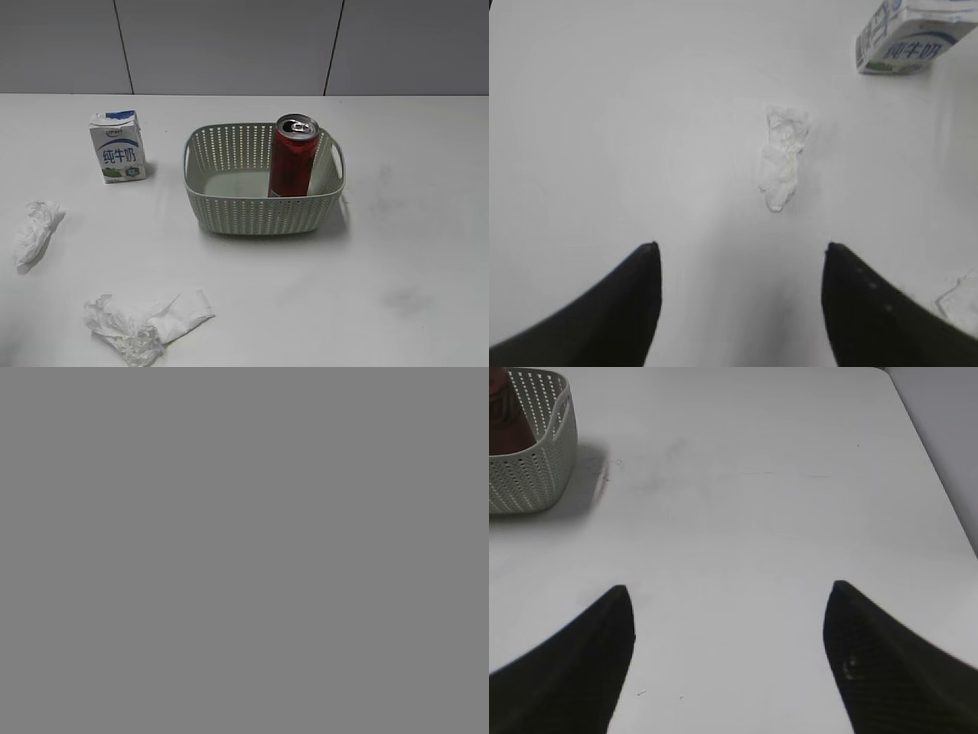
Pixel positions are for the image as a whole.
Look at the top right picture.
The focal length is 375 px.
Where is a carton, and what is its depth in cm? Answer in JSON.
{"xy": [908, 37], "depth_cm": 31.4}
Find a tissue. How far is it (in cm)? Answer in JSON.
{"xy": [782, 157], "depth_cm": 35.1}
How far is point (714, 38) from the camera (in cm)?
38.4
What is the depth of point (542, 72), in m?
0.381
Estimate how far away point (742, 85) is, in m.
0.379
